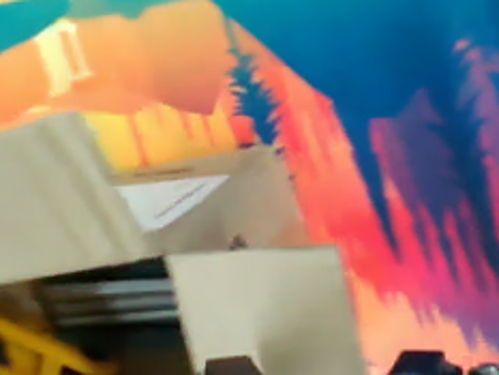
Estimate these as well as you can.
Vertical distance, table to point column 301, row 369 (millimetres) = 149
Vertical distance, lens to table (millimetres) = 396
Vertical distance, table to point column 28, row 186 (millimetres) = 161
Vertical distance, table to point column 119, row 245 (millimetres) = 150
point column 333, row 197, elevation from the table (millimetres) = 0
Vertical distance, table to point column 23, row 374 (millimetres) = 23
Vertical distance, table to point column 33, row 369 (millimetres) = 21
